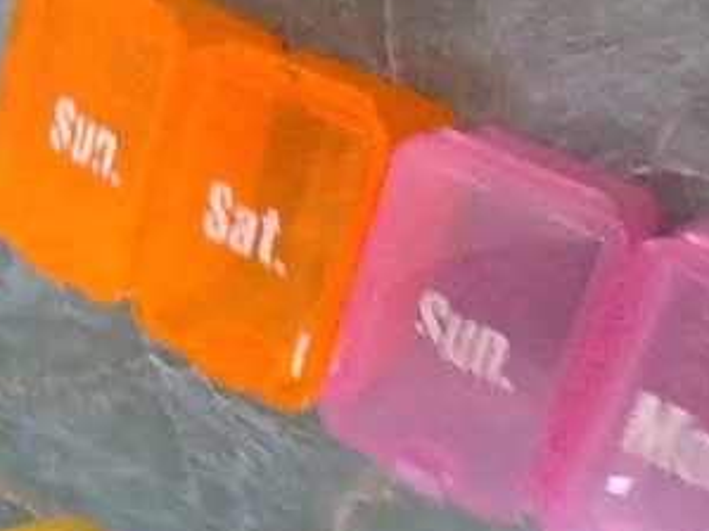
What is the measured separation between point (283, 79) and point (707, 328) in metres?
0.05

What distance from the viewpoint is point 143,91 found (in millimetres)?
118

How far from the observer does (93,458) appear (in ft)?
0.56

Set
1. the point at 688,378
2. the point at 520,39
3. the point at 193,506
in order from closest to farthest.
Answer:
the point at 688,378 < the point at 520,39 < the point at 193,506

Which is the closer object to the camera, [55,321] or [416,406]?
[416,406]

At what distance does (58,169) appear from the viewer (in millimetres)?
127

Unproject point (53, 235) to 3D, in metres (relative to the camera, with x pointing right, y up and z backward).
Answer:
(-0.039, 0.004, -0.130)

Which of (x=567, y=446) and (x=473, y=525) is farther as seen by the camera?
(x=473, y=525)

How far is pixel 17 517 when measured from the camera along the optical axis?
18.3cm

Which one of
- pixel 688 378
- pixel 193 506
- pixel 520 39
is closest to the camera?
pixel 688 378

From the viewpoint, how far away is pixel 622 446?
95 millimetres

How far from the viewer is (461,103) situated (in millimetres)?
121

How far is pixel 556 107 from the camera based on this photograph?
0.11 metres

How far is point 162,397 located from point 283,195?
0.202 ft

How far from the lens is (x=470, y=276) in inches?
3.91

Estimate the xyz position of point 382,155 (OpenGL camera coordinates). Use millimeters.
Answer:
(3, 12, -103)

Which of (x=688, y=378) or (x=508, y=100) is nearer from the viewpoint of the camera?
(x=688, y=378)

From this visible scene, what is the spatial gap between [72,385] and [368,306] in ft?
0.27

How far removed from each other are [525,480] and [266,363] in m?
0.03

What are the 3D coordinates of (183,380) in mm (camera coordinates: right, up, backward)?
(-27, -18, -155)

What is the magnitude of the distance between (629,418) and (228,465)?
0.08 metres

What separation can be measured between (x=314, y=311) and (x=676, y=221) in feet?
0.15

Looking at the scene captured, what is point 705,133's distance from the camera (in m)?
0.10
